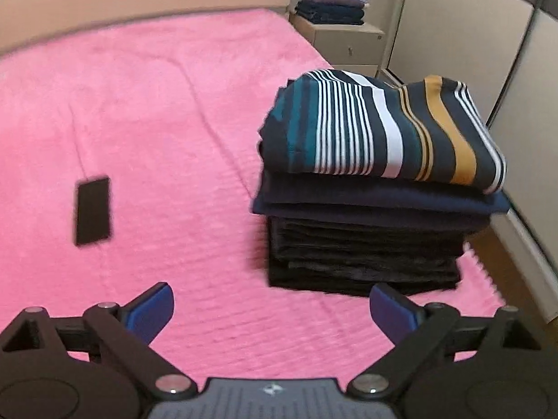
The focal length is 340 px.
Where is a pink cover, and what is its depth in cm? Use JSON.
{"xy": [161, 108], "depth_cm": 83.8}
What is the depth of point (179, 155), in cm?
72.2
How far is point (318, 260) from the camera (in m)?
0.513
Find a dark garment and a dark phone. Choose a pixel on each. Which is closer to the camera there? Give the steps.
Dark garment: pixel (282, 187), depth: about 42.3 cm
Dark phone: pixel (91, 193), depth: about 63.1 cm
Comparison: 42.3 < 63.1
Answer: dark garment
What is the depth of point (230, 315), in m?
0.501
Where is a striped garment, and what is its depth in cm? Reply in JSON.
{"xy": [335, 122], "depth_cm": 41.1}
